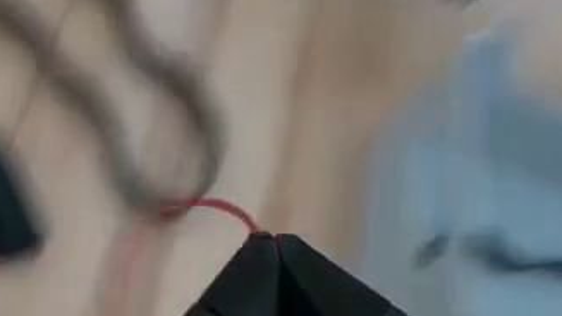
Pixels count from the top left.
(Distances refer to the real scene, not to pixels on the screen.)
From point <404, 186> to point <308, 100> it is 6cm.
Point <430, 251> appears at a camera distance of 26cm.
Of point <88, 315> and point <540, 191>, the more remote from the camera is point <540, 191>.
